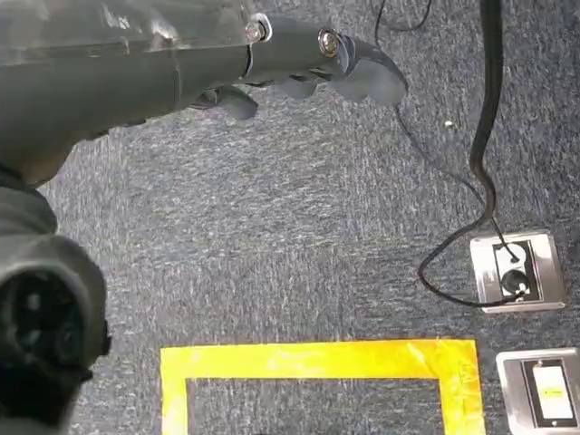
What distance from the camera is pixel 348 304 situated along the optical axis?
0.48 metres

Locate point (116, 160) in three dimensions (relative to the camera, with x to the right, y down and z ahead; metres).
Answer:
(-0.291, -0.095, 0.675)

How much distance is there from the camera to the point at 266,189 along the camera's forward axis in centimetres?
55.9

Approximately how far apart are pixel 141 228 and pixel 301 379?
0.34m

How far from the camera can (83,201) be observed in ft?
2.26

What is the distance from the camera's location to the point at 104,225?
2.172 ft

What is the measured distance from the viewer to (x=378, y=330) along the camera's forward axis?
0.47 meters

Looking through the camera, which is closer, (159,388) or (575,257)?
(575,257)

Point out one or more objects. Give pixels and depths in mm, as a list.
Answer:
- floor socket (517, 270): 417 mm

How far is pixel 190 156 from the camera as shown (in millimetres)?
619

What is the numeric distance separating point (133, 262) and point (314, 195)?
1.028ft

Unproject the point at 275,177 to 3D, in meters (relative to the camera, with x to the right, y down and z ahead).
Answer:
(-0.020, -0.057, 0.557)

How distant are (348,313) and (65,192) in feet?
1.77

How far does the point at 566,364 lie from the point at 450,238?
175mm

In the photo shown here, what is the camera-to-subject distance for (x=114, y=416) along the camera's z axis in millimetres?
586

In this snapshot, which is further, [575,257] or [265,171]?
[265,171]

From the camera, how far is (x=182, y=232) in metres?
0.60
